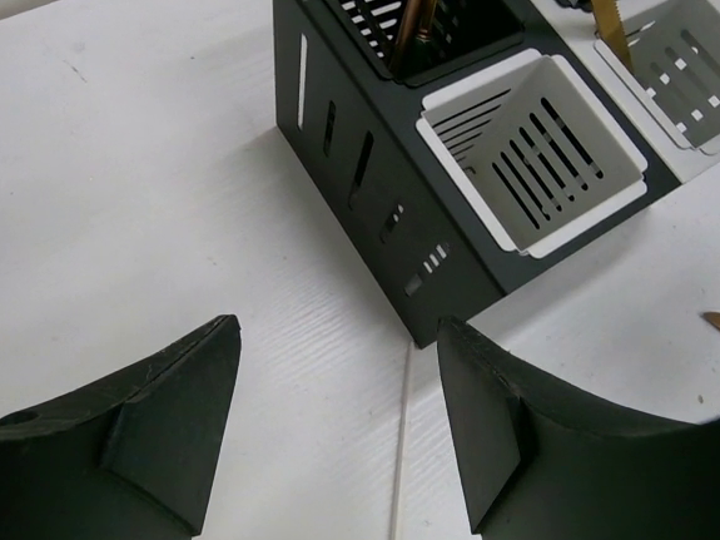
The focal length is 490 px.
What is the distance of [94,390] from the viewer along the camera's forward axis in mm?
88

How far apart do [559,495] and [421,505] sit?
24.6cm

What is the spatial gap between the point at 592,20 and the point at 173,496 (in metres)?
0.274

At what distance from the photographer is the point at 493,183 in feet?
1.043

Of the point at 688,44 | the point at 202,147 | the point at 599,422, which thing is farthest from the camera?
the point at 202,147

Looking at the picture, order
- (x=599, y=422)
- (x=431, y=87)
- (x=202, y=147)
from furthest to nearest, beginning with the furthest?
(x=202, y=147), (x=431, y=87), (x=599, y=422)

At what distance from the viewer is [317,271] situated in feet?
1.048

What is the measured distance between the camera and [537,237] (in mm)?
305

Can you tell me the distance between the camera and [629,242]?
360mm

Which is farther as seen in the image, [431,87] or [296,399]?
[296,399]

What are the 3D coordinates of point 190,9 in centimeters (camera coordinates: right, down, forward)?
(-12.9, -19.9, 37.1)

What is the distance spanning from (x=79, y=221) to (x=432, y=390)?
248 mm

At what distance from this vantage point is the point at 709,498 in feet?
0.134

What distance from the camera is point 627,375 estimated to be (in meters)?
0.328

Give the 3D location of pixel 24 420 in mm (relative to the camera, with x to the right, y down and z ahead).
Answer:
(-50, 23, 72)

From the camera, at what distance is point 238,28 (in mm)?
372

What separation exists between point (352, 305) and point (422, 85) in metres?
0.147

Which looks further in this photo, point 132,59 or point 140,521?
point 132,59

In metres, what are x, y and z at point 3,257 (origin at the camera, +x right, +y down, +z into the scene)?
(-0.218, -0.008, 0.294)

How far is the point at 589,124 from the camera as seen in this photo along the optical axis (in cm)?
23.0

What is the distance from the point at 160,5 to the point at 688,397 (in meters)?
0.471

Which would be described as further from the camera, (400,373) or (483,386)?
(400,373)

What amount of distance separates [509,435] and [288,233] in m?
0.259
